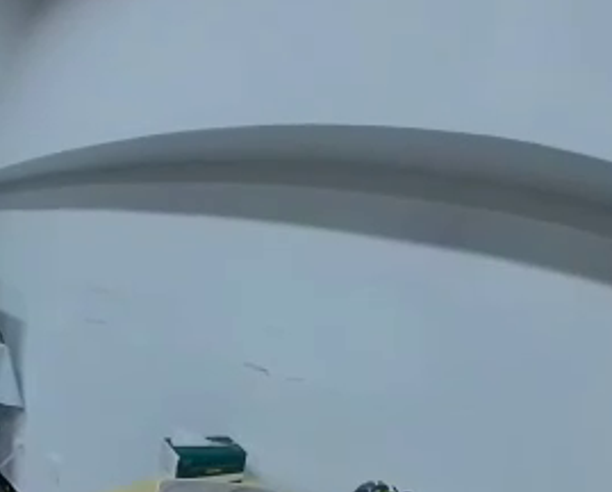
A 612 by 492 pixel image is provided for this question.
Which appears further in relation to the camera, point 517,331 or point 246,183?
point 246,183

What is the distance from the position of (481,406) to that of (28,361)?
156.7 centimetres

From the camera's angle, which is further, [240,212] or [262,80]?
[240,212]

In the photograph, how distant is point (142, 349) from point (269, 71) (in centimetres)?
76.5

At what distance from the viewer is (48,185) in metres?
1.34

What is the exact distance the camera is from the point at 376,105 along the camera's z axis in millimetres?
622

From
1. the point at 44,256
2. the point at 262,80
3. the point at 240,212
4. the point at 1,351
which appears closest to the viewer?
the point at 262,80

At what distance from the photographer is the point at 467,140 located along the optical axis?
22.19 inches

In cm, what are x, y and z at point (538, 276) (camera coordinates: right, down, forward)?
(43.5, 3.7, 57.7)

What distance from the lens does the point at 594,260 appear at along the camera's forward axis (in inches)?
21.42

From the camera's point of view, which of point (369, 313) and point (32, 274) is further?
point (32, 274)

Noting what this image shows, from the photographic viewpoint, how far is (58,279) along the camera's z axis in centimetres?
113.7

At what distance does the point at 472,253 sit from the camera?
2.088 feet

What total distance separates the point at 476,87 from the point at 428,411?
0.59 m

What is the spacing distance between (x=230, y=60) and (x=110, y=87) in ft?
1.59

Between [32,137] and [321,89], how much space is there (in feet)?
4.09

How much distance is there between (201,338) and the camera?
81.2 centimetres

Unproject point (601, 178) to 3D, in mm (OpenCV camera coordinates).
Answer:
(497, -147, 496)

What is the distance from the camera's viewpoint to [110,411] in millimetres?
874

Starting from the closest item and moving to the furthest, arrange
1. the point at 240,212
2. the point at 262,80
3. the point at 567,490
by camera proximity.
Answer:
the point at 567,490
the point at 262,80
the point at 240,212

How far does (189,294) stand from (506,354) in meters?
0.74

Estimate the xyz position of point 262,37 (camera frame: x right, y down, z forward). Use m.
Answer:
(-0.099, -0.488, 0.788)

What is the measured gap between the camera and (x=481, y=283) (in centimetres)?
61.2
